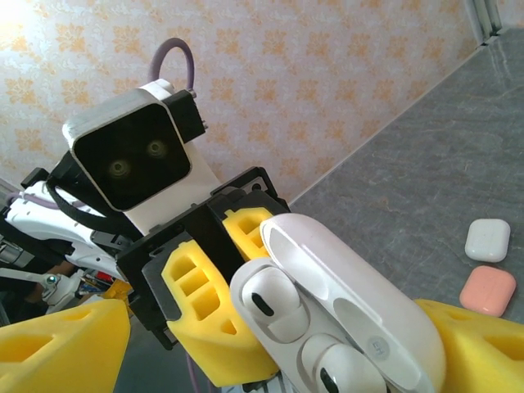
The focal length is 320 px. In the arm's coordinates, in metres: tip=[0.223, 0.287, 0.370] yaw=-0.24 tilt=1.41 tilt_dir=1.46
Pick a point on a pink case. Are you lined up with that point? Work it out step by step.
Pink case: at (487, 289)
Where the gripper would land if it went straight down: (266, 314)
Gap right in the picture ≈ 0.068 m
Gap up in the picture ≈ 0.169 m
Picture right, in the arm's axes = (cos(yaw), sin(yaw)) = (cos(-0.24), sin(-0.24)) = (0.971, -0.238)
Picture up, in the arm's axes = (-sin(yaw), cos(yaw)) = (0.238, 0.971)
Move = gap right * picture right + gap up * picture up = 0.068 * (0.971, -0.238) + 0.169 * (0.238, 0.971) = (0.106, 0.148) m
Target = tip + move = (0.223, 0.287) + (0.106, 0.148) = (0.329, 0.435) m
Distance to move = sqrt(0.106^2 + 0.148^2) = 0.182 m
Lined up (within 0.02 m)? 0.182 >= 0.02, so no
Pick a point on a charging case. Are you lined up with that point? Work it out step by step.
Charging case: at (360, 327)
Where the gripper would land if it went straight down: (266, 314)
Gap right in the picture ≈ 0.025 m
Gap up in the picture ≈ -0.011 m
Picture right, in the arm's axes = (cos(yaw), sin(yaw)) = (cos(-0.24), sin(-0.24)) = (0.971, -0.238)
Picture up, in the arm's axes = (-sin(yaw), cos(yaw)) = (0.238, 0.971)
Move = gap right * picture right + gap up * picture up = 0.025 * (0.971, -0.238) + (-0.011) * (0.238, 0.971) = (0.022, -0.017) m
Target = tip + move = (0.223, 0.287) + (0.022, -0.017) = (0.245, 0.270) m
Distance to move = sqrt(0.022^2 + (-0.017)^2) = 0.028 m
Lined up (within 0.02 m)? 0.028 >= 0.02, so no
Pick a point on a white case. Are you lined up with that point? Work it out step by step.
White case: at (487, 240)
Where the gripper would land if it went straight down: (266, 314)
Gap right in the picture ≈ 0.099 m
Gap up in the picture ≈ 0.227 m
Picture right, in the arm's axes = (cos(yaw), sin(yaw)) = (cos(-0.24), sin(-0.24)) = (0.971, -0.238)
Picture up, in the arm's axes = (-sin(yaw), cos(yaw)) = (0.238, 0.971)
Move = gap right * picture right + gap up * picture up = 0.099 * (0.971, -0.238) + 0.227 * (0.238, 0.971) = (0.150, 0.197) m
Target = tip + move = (0.223, 0.287) + (0.150, 0.197) = (0.373, 0.484) m
Distance to move = sqrt(0.150^2 + 0.197^2) = 0.248 m
Lined up (within 0.02 m)? 0.248 >= 0.02, so no
